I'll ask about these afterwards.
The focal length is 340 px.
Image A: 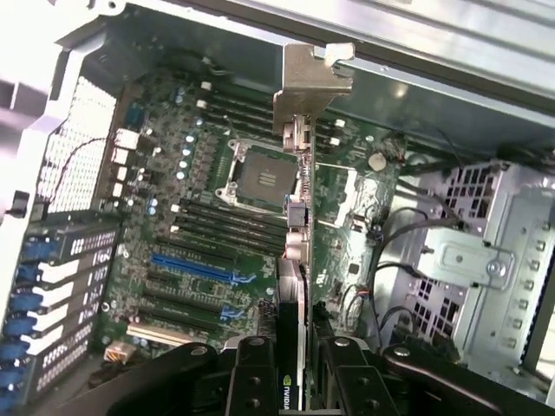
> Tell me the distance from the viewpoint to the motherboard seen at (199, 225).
around 37.7 cm
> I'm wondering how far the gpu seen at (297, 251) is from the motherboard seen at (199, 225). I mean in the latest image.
around 24.6 cm
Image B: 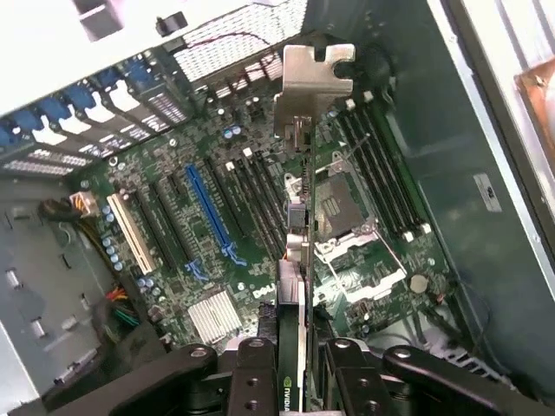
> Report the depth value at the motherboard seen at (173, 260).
around 35.4 cm
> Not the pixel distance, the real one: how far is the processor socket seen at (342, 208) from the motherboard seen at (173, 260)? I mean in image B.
around 18.4 cm
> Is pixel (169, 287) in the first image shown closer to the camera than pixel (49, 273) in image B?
no
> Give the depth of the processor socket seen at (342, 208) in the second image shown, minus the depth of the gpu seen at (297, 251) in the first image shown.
20.8 cm
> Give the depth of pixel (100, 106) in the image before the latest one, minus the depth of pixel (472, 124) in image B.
8.3 cm
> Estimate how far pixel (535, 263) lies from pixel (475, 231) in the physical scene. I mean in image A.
around 6.0 cm
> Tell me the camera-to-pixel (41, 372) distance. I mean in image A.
around 28.4 cm
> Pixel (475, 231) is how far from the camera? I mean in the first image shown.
around 32.5 cm
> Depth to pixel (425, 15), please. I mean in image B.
around 21.7 cm
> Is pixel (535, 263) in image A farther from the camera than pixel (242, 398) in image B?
yes
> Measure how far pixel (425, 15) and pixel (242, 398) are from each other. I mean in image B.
around 24.3 cm
